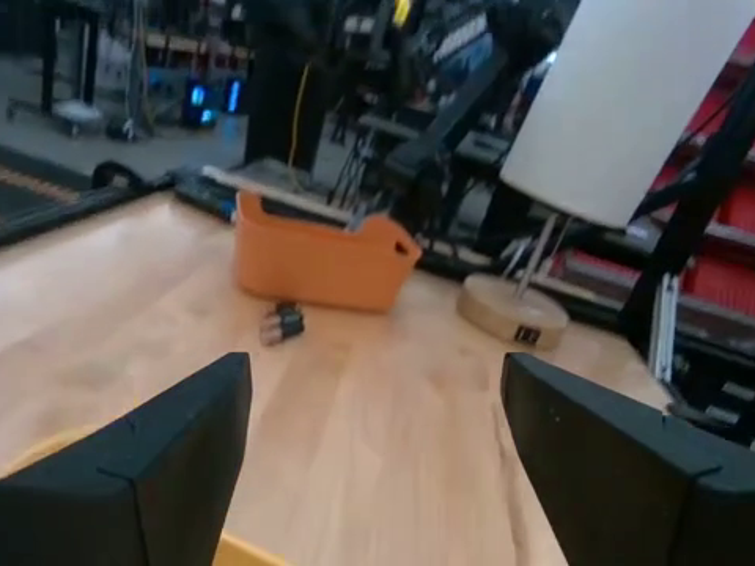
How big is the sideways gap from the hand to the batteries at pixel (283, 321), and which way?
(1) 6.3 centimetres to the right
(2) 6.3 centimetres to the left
(2)
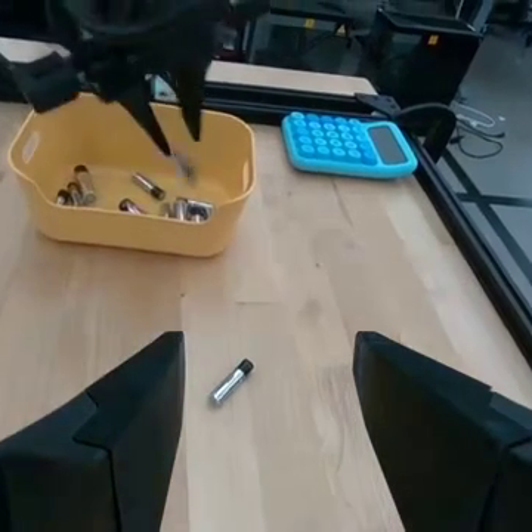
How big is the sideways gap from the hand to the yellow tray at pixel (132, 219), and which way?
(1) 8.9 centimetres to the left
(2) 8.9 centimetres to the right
(1)
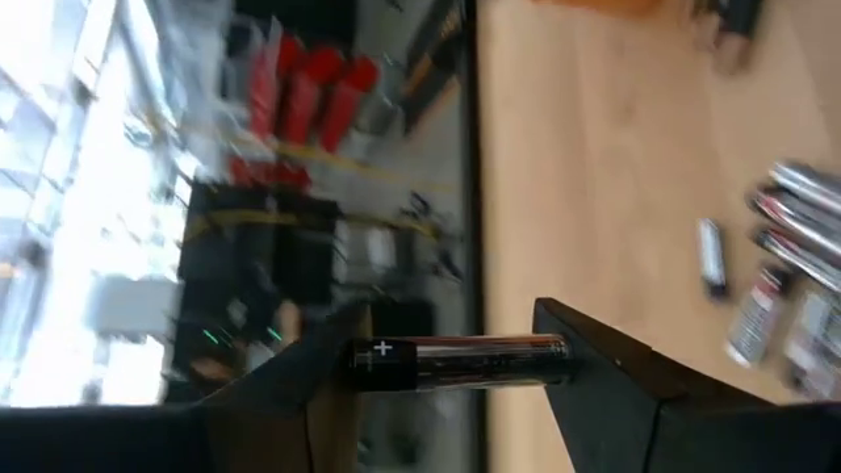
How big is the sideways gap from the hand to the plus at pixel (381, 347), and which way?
1.8 centimetres to the left
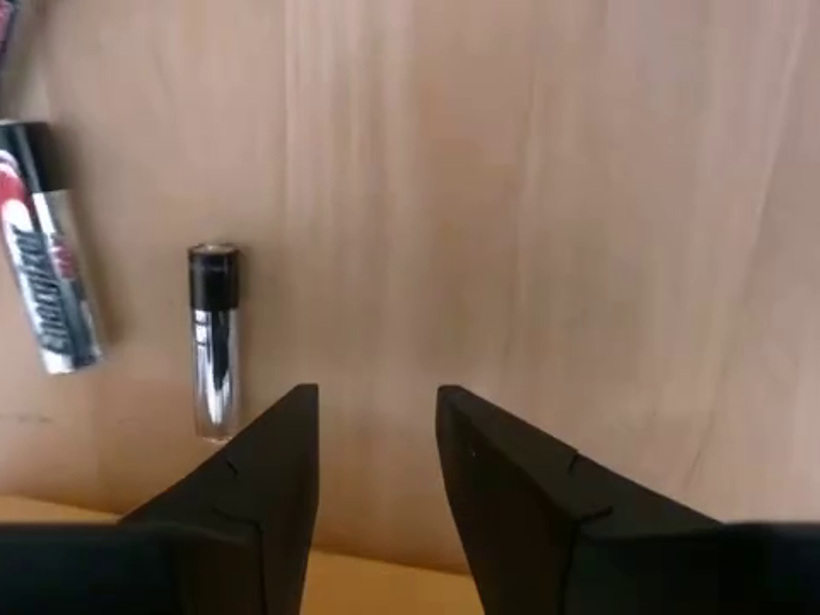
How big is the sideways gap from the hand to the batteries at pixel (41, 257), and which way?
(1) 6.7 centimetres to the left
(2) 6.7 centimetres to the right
(1)
